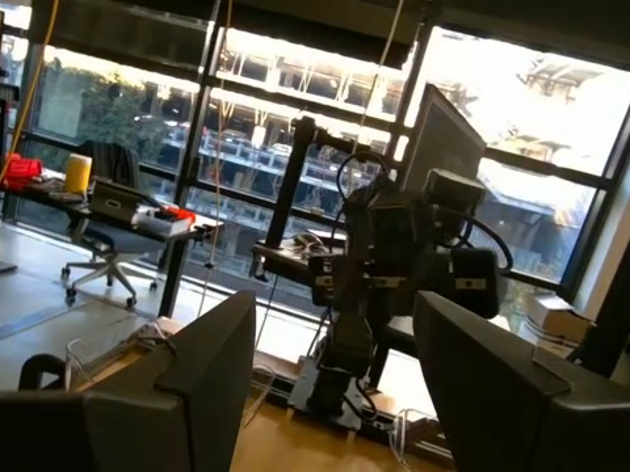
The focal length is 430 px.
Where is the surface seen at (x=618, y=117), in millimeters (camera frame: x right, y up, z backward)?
(2254, 883, -3236)

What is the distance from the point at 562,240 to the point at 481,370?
3.93m

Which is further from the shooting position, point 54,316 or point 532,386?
point 54,316

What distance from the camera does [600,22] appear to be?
9.776 ft

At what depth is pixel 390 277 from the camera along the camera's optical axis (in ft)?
1.49

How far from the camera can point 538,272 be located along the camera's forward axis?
11.592 feet

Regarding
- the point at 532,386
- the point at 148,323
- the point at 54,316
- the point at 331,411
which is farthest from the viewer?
the point at 54,316

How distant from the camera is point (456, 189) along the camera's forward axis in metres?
0.47

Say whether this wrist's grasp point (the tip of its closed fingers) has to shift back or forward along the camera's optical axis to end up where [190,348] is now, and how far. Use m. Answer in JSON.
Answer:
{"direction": "back", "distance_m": 0.038}

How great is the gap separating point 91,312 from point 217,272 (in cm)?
111.2

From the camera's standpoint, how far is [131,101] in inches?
142.56

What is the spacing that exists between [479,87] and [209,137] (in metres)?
2.20

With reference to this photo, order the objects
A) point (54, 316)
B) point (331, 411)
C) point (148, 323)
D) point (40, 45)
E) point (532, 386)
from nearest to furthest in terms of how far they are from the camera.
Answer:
point (532, 386)
point (331, 411)
point (148, 323)
point (54, 316)
point (40, 45)

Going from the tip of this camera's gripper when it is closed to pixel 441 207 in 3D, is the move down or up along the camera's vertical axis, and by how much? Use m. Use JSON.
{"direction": "up", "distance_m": 0.051}

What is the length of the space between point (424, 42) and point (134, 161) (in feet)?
8.00

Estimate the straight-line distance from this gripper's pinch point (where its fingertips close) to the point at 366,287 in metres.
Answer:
0.36

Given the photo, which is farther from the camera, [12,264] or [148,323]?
[12,264]

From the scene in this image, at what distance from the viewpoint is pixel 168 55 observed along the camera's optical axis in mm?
3503

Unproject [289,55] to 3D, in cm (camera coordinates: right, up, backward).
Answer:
(-21.0, 144.4, -339.1)

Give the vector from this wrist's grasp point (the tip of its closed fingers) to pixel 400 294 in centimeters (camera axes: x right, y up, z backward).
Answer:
(8.5, -4.1, -34.0)

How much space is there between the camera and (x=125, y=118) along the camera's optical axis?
365.0 cm

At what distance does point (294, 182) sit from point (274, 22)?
2.50 meters

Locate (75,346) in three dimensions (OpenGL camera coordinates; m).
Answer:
(-0.343, -0.158, -0.585)

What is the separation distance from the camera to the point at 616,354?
0.63 meters

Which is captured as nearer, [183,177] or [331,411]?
[331,411]

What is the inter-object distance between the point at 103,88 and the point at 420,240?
3972 mm

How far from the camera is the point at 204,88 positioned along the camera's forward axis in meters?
3.52
